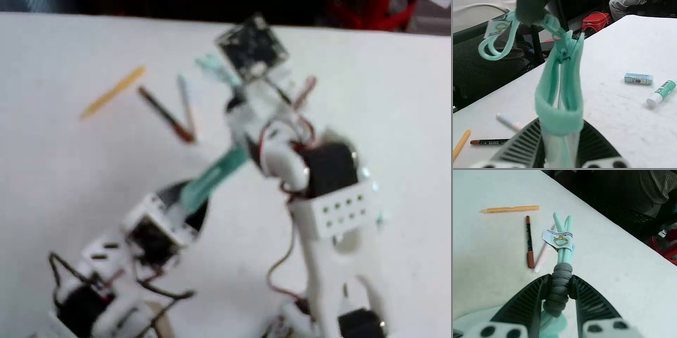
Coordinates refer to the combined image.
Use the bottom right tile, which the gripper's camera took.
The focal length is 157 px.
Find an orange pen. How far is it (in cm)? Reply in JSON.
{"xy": [510, 209], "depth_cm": 39.0}
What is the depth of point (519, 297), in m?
0.10
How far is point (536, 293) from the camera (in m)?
0.11
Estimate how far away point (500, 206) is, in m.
0.39
